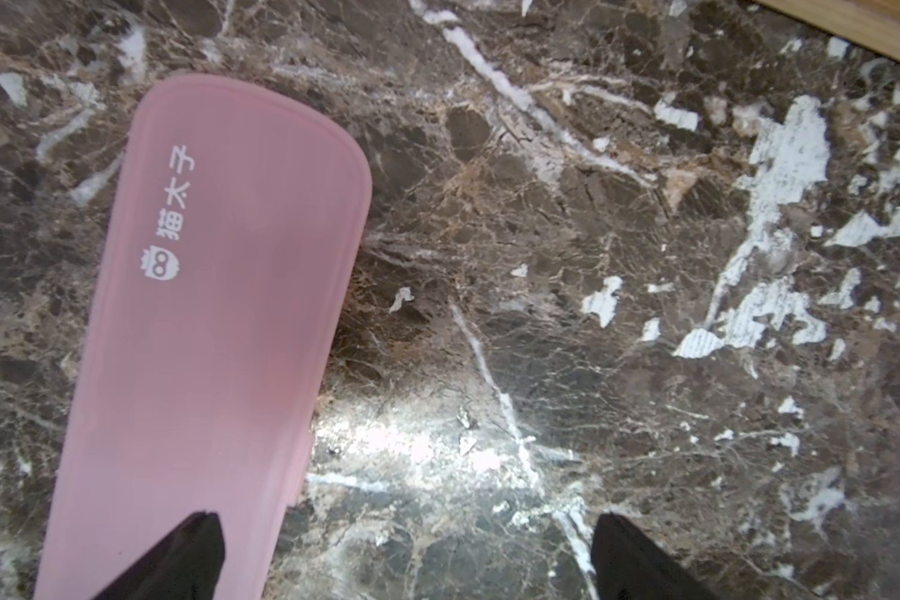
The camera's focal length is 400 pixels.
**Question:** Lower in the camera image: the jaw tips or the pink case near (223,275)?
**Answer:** the jaw tips

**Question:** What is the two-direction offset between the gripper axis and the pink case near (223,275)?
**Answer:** 56 millimeters left / 41 millimeters up

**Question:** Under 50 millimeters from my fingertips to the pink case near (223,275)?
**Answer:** no

